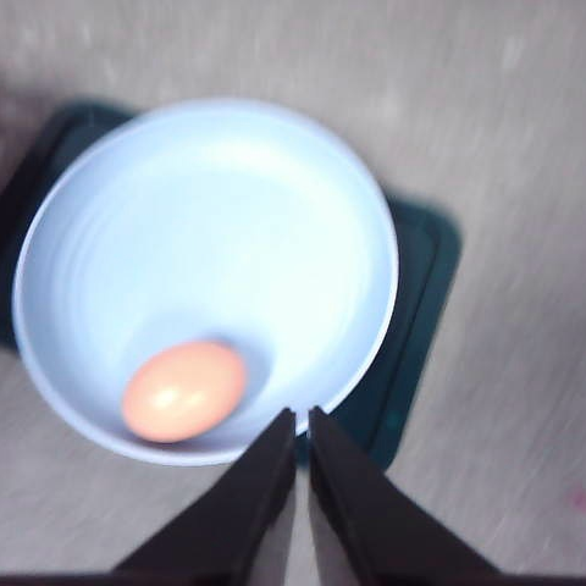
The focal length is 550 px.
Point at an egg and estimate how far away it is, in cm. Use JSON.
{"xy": [182, 393], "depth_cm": 24.7}
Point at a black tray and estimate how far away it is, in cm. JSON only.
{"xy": [375, 412], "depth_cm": 28.3}
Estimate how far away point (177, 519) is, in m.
0.077
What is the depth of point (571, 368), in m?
0.291
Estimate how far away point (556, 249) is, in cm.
31.4
